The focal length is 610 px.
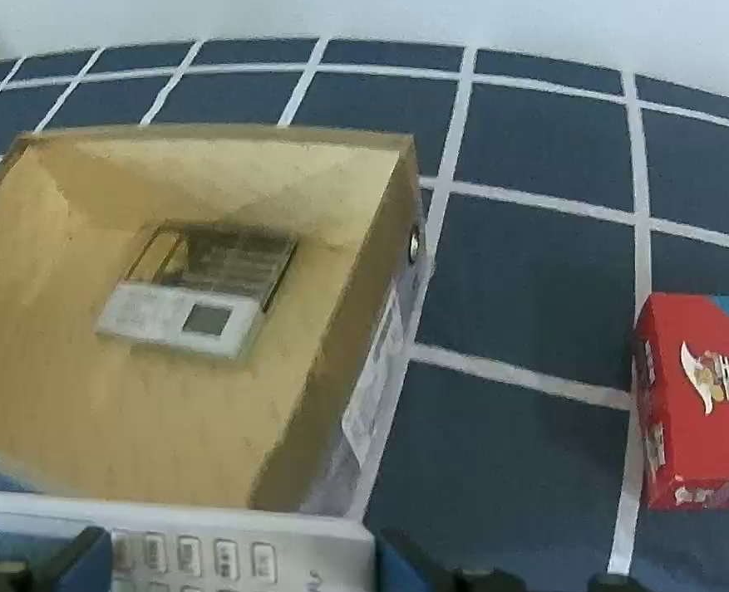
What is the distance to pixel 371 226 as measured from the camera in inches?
11.91

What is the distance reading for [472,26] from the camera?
1.860ft

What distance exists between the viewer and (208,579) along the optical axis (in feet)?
0.41

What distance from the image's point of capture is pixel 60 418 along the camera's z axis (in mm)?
390

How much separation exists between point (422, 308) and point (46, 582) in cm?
33.9

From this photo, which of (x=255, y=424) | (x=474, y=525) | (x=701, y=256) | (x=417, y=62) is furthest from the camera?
(x=417, y=62)

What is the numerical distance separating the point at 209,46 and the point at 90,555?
0.67m

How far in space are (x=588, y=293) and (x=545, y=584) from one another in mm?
192

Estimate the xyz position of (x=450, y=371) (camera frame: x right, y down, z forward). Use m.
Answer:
(0.054, 0.046, 0.381)

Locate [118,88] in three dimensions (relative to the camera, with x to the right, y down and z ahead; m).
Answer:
(-0.270, -0.250, 0.647)

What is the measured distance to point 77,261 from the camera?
1.585 feet

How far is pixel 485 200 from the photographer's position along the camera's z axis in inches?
18.09

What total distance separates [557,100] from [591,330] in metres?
0.24

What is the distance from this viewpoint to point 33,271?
0.47 meters

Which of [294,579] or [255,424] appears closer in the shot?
[294,579]

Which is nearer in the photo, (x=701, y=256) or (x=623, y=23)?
(x=701, y=256)

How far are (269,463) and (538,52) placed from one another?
495 millimetres

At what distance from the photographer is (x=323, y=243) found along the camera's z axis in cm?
44.6

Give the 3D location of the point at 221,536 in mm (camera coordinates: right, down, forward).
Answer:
(-31, 53, 127)

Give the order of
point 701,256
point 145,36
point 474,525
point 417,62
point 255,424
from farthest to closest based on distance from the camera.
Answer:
point 145,36
point 417,62
point 701,256
point 255,424
point 474,525

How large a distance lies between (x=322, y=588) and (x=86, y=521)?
6.0 centimetres

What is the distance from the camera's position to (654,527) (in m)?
0.30
